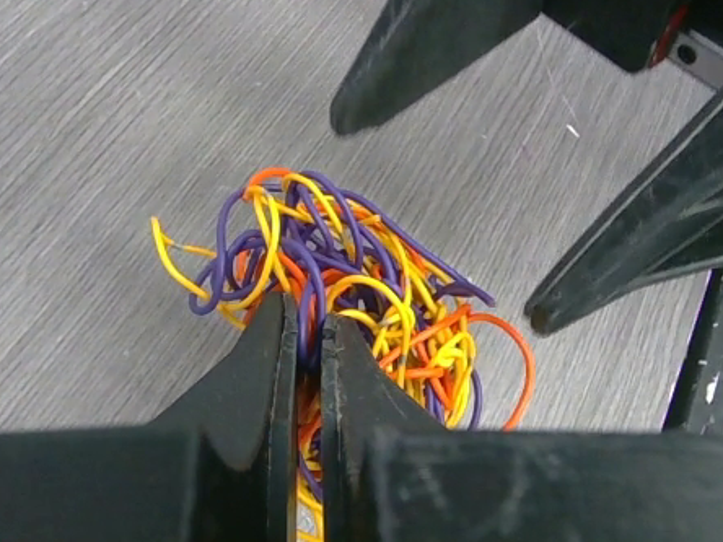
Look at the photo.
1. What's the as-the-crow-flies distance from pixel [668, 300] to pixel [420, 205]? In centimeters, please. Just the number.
13.1
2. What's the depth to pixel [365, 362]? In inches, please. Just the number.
4.3
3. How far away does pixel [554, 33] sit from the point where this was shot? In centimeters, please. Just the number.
38.7
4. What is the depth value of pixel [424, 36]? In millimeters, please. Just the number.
177
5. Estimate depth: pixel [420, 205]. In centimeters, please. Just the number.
31.6
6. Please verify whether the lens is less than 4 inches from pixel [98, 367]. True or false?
false
